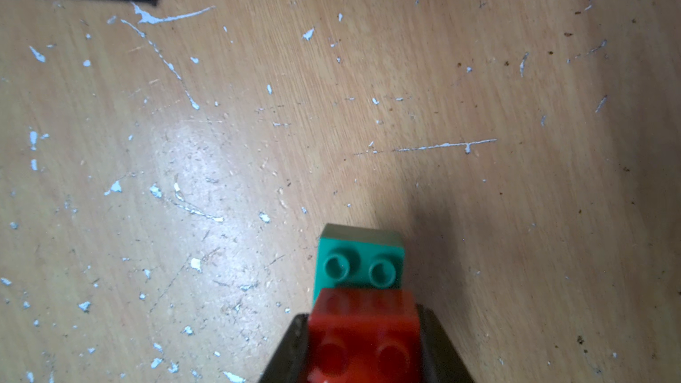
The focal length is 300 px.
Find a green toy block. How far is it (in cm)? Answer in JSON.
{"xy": [361, 255], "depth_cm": 10.4}
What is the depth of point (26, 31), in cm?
18.3
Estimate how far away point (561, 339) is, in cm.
18.0
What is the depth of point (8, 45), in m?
0.18
